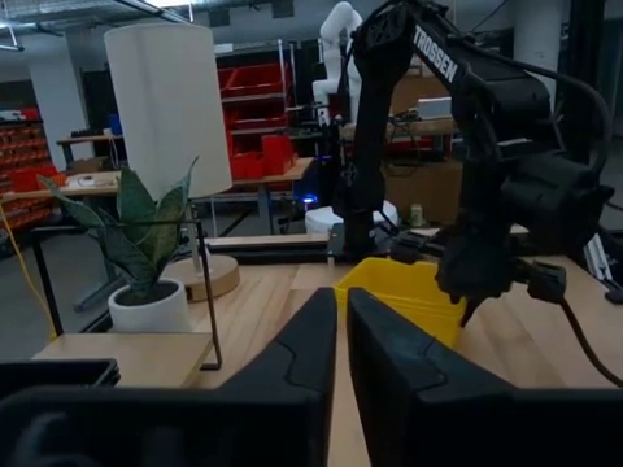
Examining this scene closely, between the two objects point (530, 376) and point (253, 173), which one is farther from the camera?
point (253, 173)

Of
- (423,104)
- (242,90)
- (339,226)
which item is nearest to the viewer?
(339,226)

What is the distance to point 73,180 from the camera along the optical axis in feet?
8.626

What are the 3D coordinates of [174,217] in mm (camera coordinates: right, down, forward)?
(-155, -18, 474)

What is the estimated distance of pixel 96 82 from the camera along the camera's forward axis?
4.603m

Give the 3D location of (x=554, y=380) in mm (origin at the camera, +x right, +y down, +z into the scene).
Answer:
(248, 150, 424)

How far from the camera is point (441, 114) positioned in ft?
7.488

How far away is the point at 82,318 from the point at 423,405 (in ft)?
9.443

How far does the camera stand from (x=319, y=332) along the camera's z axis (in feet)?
0.253

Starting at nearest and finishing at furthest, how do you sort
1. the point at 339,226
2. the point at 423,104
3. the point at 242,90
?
1. the point at 339,226
2. the point at 423,104
3. the point at 242,90

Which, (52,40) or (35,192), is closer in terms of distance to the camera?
(35,192)

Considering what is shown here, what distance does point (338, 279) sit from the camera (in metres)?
0.733

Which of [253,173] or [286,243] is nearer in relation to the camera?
[286,243]

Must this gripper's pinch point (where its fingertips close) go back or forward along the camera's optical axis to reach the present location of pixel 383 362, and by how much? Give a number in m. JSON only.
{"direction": "back", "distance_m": 0.035}

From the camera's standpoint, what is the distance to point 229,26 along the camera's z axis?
171.75 inches

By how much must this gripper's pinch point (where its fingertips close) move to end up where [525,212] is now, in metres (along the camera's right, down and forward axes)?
(0.175, -0.039, 0.253)

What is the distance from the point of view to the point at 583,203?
1.105 ft

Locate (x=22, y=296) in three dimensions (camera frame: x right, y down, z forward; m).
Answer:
(-1.999, 0.436, 2.865)

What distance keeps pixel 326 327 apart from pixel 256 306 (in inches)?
23.45

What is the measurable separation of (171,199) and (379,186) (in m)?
0.373

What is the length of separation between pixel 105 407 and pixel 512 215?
39.7 centimetres

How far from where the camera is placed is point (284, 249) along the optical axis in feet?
2.832

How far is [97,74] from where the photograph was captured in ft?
15.065

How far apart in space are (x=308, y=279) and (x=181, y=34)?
432mm

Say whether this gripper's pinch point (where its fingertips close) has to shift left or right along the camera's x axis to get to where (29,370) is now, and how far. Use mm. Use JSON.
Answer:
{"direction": "left", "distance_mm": 233}

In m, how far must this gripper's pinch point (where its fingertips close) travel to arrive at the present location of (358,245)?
0.676

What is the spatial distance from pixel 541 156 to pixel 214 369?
1.360 ft
